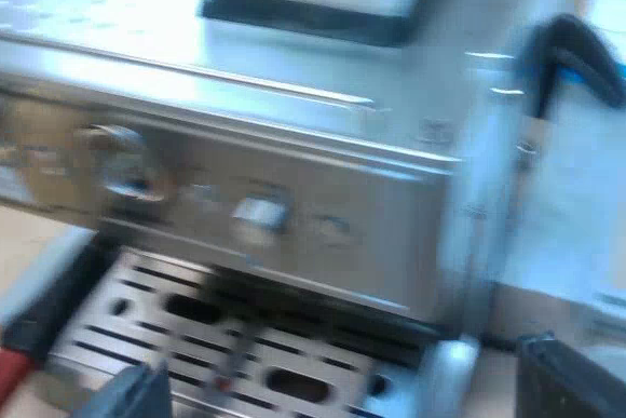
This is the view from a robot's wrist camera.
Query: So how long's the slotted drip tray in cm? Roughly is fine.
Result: 28
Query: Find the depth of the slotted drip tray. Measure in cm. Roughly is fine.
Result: 49
